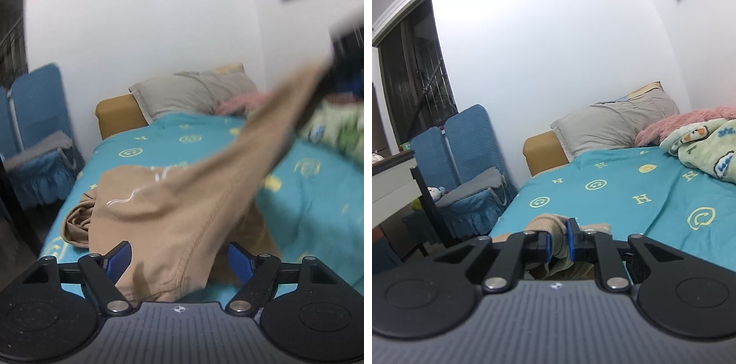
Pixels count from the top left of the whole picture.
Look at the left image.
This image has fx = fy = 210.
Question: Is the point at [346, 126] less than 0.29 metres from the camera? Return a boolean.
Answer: false

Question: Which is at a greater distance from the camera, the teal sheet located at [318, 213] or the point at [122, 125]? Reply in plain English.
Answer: Comparing the point at [122, 125] and the teal sheet located at [318, 213], the more distant object is the point at [122, 125].

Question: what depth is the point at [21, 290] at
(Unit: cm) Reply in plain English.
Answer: Seen from the camera, the point at [21, 290] lies at a depth of 5.2 centimetres.

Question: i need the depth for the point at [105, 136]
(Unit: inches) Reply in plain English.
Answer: From the viewpoint of this photo, the point at [105, 136] is 41.0 inches away.

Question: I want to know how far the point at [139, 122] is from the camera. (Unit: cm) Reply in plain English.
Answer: The estimated depth of the point at [139, 122] from the camera is 101.9 centimetres.

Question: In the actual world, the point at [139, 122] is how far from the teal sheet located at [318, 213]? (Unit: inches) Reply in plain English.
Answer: From the point at [139, 122] to the teal sheet located at [318, 213] it is 35.9 inches.

